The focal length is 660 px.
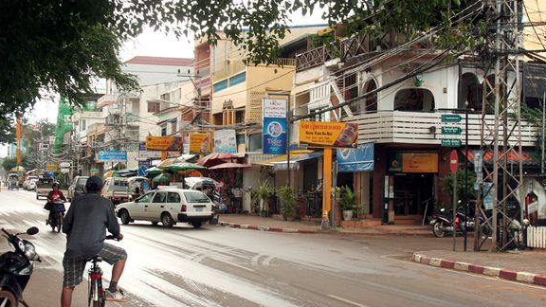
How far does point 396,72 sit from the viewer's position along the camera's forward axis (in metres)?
30.2

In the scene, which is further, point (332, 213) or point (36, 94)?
point (332, 213)

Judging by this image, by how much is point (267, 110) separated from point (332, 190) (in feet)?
18.4

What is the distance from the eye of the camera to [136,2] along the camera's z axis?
9627 mm

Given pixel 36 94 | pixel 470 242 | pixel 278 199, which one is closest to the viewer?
pixel 36 94

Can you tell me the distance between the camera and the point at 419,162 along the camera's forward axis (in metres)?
30.0

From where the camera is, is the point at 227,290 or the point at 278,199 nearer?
the point at 227,290

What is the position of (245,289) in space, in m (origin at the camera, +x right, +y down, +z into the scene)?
(-0.46, 2.30, 11.13)

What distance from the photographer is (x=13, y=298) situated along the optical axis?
768 centimetres

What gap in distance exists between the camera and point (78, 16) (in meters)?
10.1

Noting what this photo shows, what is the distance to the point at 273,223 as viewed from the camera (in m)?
32.1

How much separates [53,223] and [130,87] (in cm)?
552

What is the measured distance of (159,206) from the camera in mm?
27583

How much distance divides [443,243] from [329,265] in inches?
362

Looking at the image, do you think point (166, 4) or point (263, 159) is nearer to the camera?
point (166, 4)

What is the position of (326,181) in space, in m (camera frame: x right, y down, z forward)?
(2.31, 1.21, 28.33)

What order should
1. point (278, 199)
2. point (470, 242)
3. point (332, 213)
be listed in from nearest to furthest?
point (470, 242) < point (332, 213) < point (278, 199)

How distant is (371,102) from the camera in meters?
32.2

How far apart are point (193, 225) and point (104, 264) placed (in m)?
14.2

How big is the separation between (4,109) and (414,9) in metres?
13.0

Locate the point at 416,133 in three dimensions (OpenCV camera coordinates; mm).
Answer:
(6224, -883, 28406)

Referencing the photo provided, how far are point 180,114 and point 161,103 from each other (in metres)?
13.4

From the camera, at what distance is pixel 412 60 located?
27.8m
